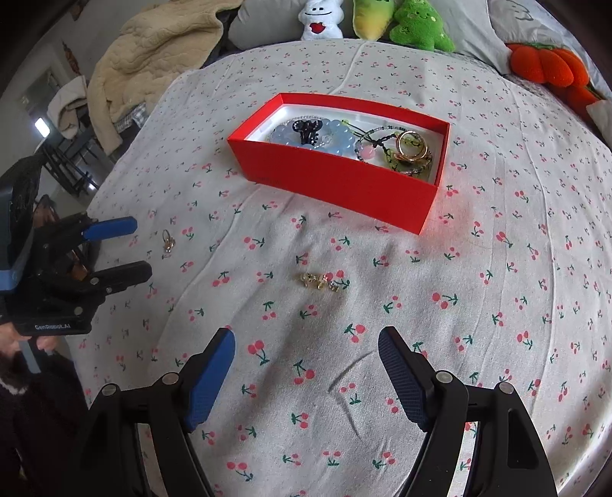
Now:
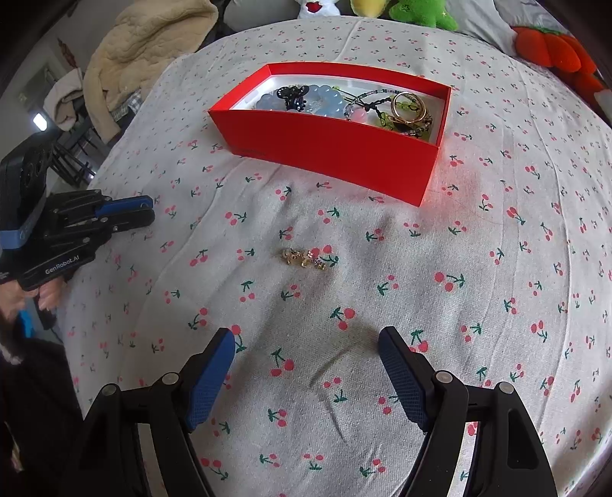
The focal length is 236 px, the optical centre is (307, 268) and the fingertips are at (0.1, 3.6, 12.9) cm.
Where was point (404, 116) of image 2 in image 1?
[407, 152]
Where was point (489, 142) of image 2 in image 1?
[482, 171]
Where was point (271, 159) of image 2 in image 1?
[285, 188]
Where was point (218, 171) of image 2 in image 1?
[235, 197]
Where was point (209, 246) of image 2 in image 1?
[229, 269]
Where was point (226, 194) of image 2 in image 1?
[244, 220]
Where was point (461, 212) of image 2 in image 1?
[455, 239]
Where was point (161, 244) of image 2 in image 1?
[181, 264]
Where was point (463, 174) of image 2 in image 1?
[457, 203]
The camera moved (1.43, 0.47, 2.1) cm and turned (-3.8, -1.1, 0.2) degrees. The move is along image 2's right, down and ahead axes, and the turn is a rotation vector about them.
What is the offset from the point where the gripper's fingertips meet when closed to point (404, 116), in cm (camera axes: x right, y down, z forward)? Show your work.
In image 1: (407, 152)
Lens distortion: too large to triangulate
Depth ≈ 13.3 cm
Right of the camera ≈ 7.0 cm
Down from the camera ≈ -11.0 cm
Offset = (right, down, depth) − fingertips = (7.0, -11.0, 13.3) − (0.1, 3.6, 12.9) = (6.9, -14.6, 0.4) cm
Would the fingertips close on that exact spot? no
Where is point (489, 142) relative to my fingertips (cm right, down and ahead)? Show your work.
In image 1: (482, 171)
Lens distortion: too large to triangulate
Depth ≈ 14.8 cm
Right of the camera ≈ 17.1 cm
Down from the camera ≈ -11.9 cm
Offset = (right, down, depth) − fingertips = (17.1, -11.9, 14.8) − (0.1, 3.6, 12.9) = (17.0, -15.5, 1.9) cm
Would the fingertips close on that exact spot? no
